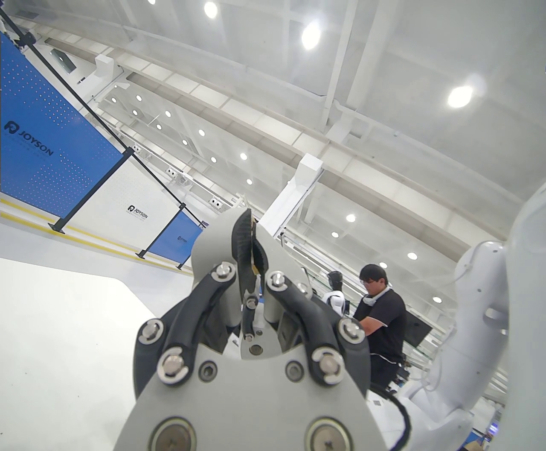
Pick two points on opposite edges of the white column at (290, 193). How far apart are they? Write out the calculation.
Real size ≈ 77.8 cm
Endpoints: (283, 189), (302, 202)
Apparent size = √((302 - 283)² + (202 - 189)²) = 23 px
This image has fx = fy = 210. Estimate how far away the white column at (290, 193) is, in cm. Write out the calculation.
Depth = focal length × real size / apparent size = 210 × 77.8 / 23 = 710.3 cm
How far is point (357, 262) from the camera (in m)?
8.233
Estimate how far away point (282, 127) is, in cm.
741.9
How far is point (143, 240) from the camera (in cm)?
325.3
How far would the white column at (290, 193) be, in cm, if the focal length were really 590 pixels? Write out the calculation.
Depth = focal length × real size / apparent size = 590 × 77.8 / 23 = 1995.7 cm
